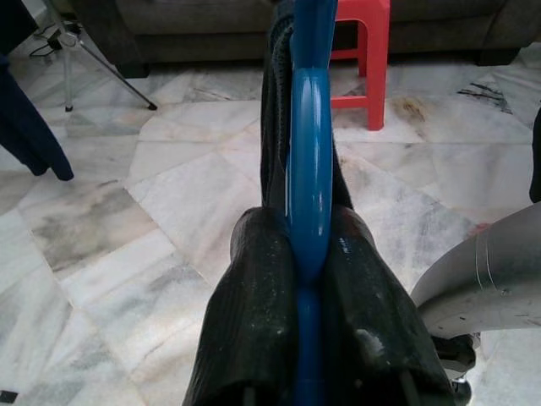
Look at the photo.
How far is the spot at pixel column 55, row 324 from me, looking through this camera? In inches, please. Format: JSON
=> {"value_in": 34.2}
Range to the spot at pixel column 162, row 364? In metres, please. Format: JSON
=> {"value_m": 0.784}
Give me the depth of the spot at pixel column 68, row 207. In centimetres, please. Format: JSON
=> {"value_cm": 110.6}
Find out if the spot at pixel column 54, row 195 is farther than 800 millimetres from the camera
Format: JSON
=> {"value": true}
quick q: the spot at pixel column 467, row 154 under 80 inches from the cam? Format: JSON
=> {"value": true}
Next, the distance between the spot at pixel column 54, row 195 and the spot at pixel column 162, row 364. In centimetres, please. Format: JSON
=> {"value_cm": 72.9}
